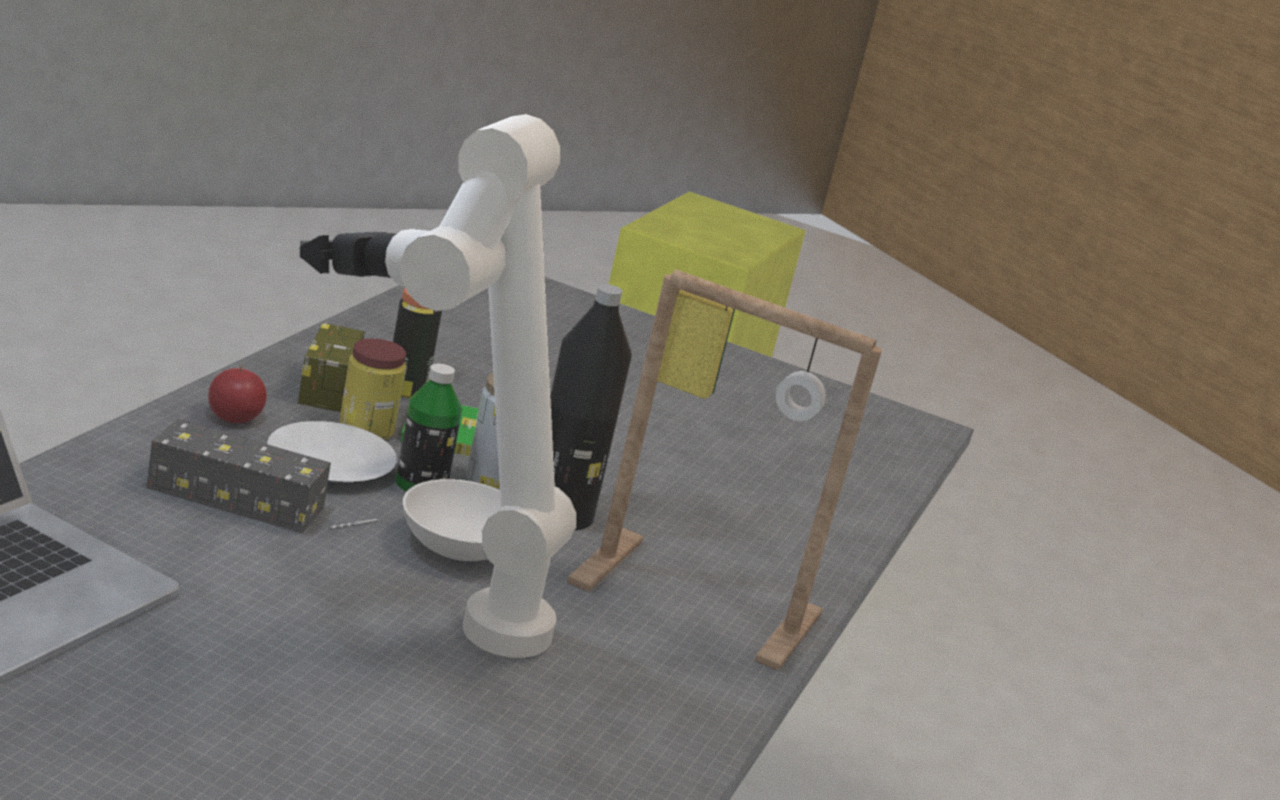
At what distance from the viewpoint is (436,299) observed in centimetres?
169.2

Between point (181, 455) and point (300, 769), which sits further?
point (181, 455)

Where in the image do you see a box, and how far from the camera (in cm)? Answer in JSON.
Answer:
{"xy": [327, 367], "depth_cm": 232.0}

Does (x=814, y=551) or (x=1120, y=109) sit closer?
(x=814, y=551)

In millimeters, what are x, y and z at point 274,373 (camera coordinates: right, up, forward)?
(-508, 37, 2414)

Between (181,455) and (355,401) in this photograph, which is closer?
(181,455)

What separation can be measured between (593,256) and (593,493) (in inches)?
144.17

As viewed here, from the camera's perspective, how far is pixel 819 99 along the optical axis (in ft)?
21.53

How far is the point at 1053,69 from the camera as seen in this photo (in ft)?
19.08

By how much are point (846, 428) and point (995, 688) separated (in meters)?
1.99

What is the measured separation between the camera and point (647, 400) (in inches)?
79.81

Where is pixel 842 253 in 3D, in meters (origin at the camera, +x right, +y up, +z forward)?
(0.749, 0.542, 6.420)

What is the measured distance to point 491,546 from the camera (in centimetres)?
184.8

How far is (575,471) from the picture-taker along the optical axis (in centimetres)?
214.5

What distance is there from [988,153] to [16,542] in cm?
473.2

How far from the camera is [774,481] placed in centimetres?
244.4

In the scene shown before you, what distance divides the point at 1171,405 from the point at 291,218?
2844 millimetres

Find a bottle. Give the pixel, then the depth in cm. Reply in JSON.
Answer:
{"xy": [588, 401], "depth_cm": 210.7}

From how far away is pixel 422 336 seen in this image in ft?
7.85
